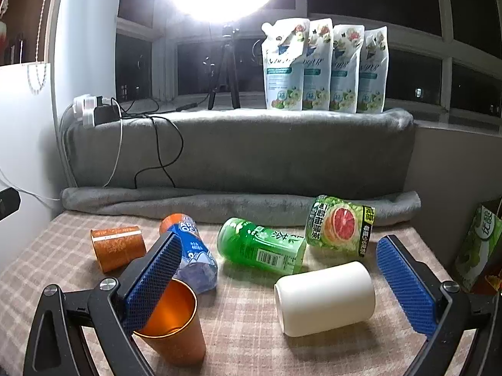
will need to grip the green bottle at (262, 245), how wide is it 2.3 inches.
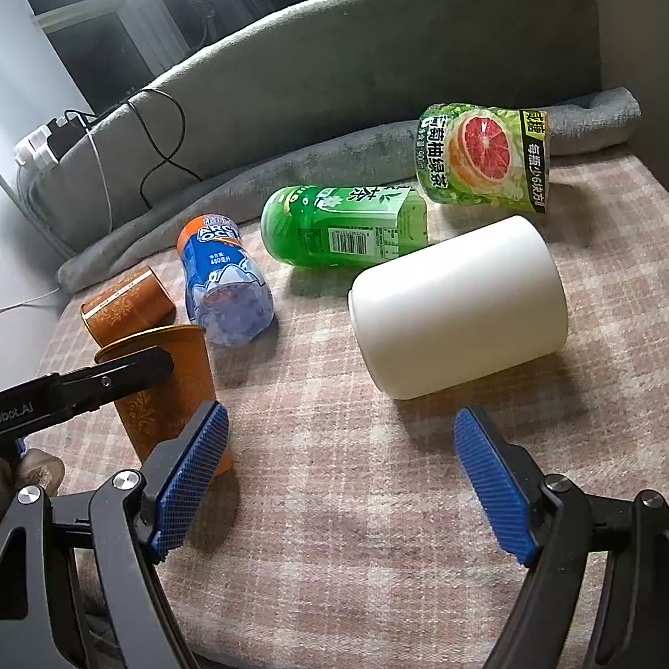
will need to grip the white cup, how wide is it 2.7 inches.
